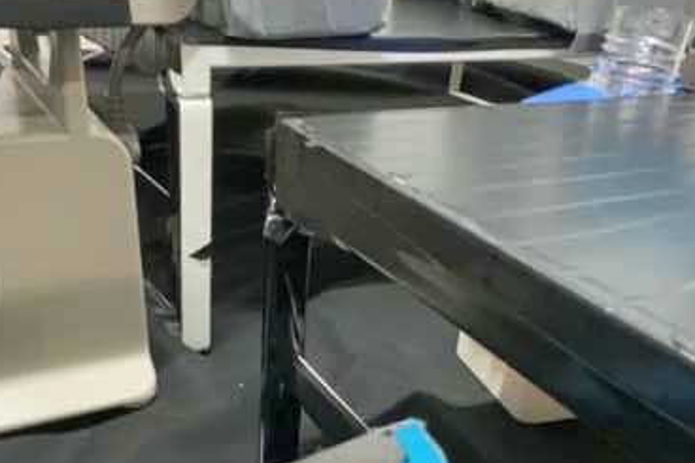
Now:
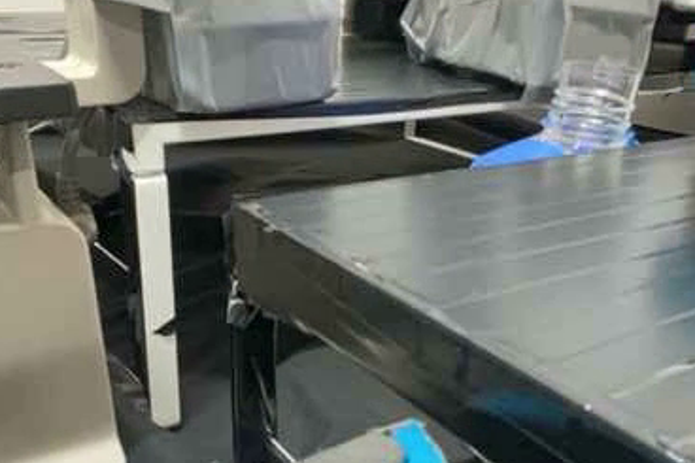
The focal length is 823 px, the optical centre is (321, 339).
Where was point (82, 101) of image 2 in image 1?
[134, 16]
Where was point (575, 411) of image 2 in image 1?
[595, 312]
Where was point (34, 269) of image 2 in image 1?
[79, 181]
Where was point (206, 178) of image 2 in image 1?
[253, 119]
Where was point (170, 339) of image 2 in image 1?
[205, 264]
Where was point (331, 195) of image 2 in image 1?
[374, 119]
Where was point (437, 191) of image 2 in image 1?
[480, 122]
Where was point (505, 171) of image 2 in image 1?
[549, 108]
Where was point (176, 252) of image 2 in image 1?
[214, 188]
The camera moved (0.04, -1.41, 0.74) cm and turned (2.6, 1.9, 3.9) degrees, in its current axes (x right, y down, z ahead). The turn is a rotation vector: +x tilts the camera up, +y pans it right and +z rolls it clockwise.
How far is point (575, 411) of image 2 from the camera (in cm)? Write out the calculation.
Match in image 1: (595, 312)
Lens distortion: small
With the camera's turn undone = (595, 312) rotated by (-2.6, -1.9, -3.9) degrees = (564, 332)
Disparity in y = 332 - 411 = -79 px
Pixels from centre = 332 - 339 = -7 px
Depth = (focal length × move down - pixels from centre × move ahead) / disparity = (823 × (-1.41) - (-7) × 0.74) / (-79) = (-1160.43 - (-5.18)) / (-79) = -1155.25 / (-79) = 14.6 cm
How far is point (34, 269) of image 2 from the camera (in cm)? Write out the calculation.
Match in image 1: (79, 181)
Lens distortion: small
With the camera's turn undone = (79, 181) rotated by (-2.6, -1.9, -3.9) degrees = (42, 236)
Disparity in y = 236 - 269 = -33 px
Pixels from centre = 236 - 339 = -103 px
Depth = (focal length × move down - pixels from centre × move ahead) / disparity = (823 × (-1.41) - (-103) × 0.74) / (-33) = (-1160.43 - (-76.22)) / (-33) = -1084.21 / (-33) = 32.9 cm
